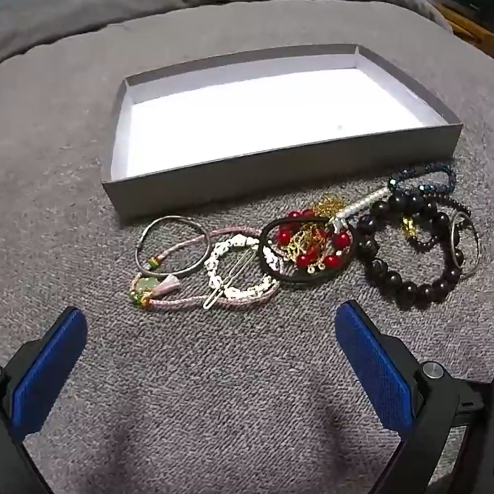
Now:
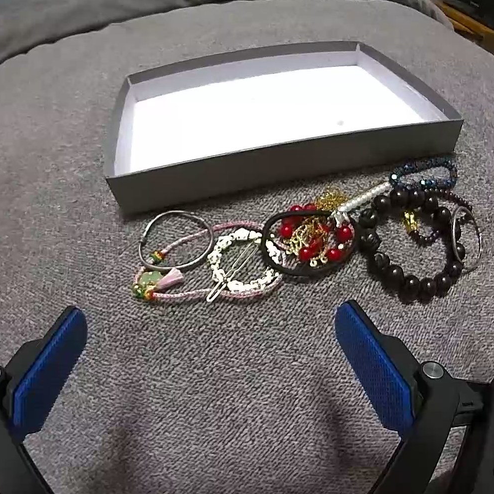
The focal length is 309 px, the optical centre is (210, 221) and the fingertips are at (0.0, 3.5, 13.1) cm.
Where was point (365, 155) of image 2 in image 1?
[364, 160]
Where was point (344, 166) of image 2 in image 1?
[342, 172]
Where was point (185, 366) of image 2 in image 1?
[182, 372]
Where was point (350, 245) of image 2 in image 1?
[348, 252]
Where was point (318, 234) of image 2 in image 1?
[315, 241]
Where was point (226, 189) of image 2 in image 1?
[224, 195]
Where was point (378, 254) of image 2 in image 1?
[376, 261]
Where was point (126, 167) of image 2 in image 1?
[123, 172]
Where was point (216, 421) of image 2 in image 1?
[213, 427]
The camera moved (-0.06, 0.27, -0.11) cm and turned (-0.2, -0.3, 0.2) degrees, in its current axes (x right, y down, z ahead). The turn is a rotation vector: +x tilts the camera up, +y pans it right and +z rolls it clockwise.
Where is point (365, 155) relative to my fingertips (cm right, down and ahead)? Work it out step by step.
In image 1: (364, 160)
Lens distortion: too large to triangulate
Depth ≈ 20.0 cm
Right of the camera ≈ 11.2 cm
Down from the camera ≈ -4.8 cm
Offset = (right, down, depth) - fingertips = (11.2, -4.8, 20.0) - (0.0, 3.5, 13.1) = (11.2, -8.3, 6.9) cm
Between the fingers? no
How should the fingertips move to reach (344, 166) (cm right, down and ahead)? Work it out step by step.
In image 1: (342, 172)
Lens distortion: too large to triangulate
Depth ≈ 20.6 cm
Right of the camera ≈ 9.6 cm
Down from the camera ≈ -3.9 cm
Offset = (right, down, depth) - fingertips = (9.6, -3.9, 20.6) - (0.0, 3.5, 13.1) = (9.6, -7.4, 7.5) cm
Between the fingers? no
